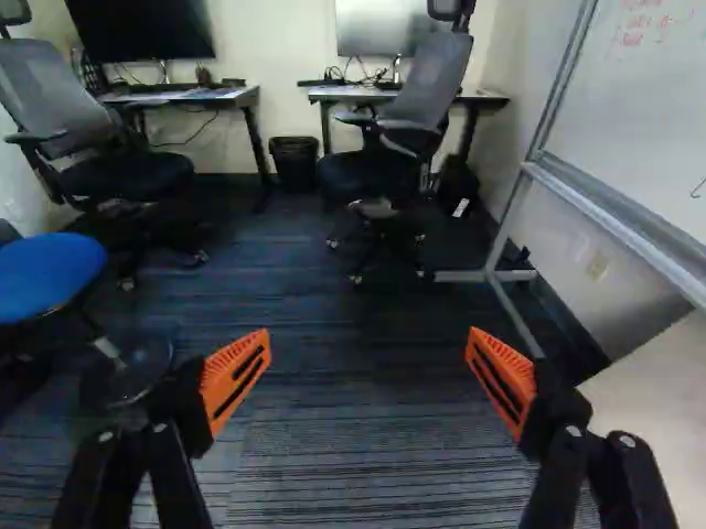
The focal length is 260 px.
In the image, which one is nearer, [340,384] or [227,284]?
[340,384]

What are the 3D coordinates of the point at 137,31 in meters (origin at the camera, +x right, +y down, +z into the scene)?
(-1.428, -1.548, 1.587)

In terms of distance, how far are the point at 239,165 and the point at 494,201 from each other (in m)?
2.129

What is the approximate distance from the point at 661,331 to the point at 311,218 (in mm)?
1852

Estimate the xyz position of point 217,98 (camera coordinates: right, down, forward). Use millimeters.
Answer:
(-819, -999, 1469)

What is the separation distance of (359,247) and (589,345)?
4.015ft

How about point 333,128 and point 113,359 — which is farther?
point 333,128

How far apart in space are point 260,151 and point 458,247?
1.739 m

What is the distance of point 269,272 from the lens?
1503mm

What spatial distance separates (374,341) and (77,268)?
0.994 meters

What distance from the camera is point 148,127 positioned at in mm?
2091

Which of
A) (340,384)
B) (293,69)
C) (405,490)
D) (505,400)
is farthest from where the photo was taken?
(293,69)

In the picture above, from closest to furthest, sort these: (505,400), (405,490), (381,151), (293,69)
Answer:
(505,400) → (405,490) → (381,151) → (293,69)

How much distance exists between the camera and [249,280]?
145.2 cm

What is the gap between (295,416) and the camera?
36.76 inches

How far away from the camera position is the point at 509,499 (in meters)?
0.764

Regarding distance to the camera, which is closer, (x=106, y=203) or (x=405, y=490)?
(x=405, y=490)

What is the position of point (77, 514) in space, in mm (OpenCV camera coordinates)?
(-86, 72, 73)

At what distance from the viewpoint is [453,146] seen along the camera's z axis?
2.241m

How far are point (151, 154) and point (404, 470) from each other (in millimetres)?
1895

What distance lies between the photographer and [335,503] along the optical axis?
758mm

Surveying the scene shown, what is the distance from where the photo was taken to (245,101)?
1.744 meters

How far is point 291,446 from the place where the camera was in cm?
86.3
